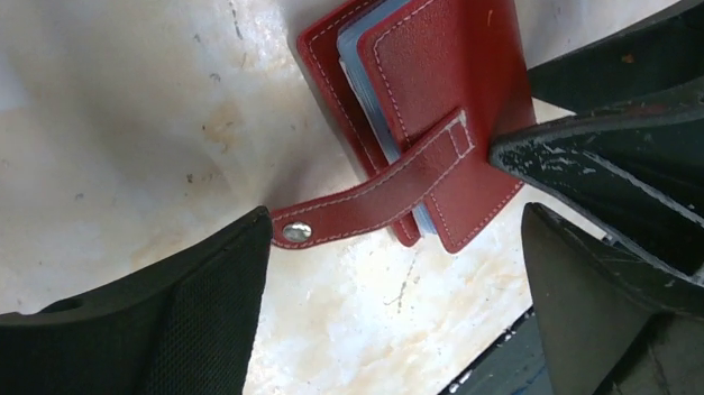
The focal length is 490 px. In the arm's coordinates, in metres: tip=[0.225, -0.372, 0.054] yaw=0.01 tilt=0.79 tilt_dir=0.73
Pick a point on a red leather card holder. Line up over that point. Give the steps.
Red leather card holder: at (439, 52)
Going straight down, the gripper lands at: (370, 196)
Offset right in the image: about 0.024 m
Offset up in the image: about 0.046 m
Image right, in the arm's axes = (cos(yaw), sin(yaw)) = (cos(0.01), sin(0.01)) = (1.000, 0.010)
Image up, in the arm's axes = (-sin(yaw), cos(yaw)) = (-0.010, 1.000)
Move = offset right * image right + offset up * image up = 0.024 * (1.000, 0.010) + 0.046 * (-0.010, 1.000) = (0.024, 0.046) m
New position = tip + move = (0.225, -0.372) + (0.024, 0.046) = (0.249, -0.326) m
Length of the move = sqrt(0.024^2 + 0.046^2) = 0.052 m
Already lined up (within 0.02 m)? 0.052 >= 0.02, so no
